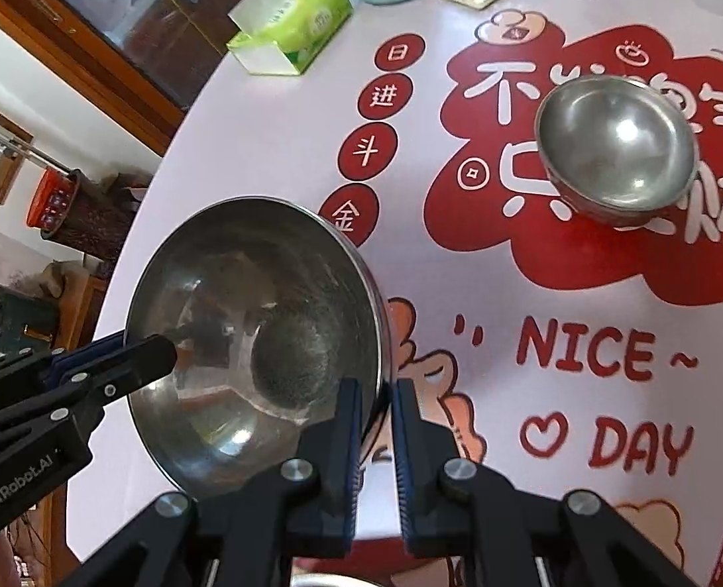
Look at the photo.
When you look at this picture and think about how far things are from the camera, which would you say is nearer, the spot at (299, 385) or the smaller bowl at (615, 154)? Answer in a sentence.
It's the spot at (299, 385).

Report the point-to-point distance between the spot at (37, 300) and the smaller bowl at (615, 154). Tell me briefly.
About 158.9 cm apart.

Which is farther away in this picture, the spot at (236, 85) or the spot at (329, 452)? Tell me briefly.
the spot at (236, 85)

Looking at this photo, what's the depth of the spot at (37, 300)? Answer in a sentence.
I'd estimate 109.7 cm.

From where this photo was taken, how far away is the spot at (344, 570)? Tell me briefly.
Around 23.6 cm.

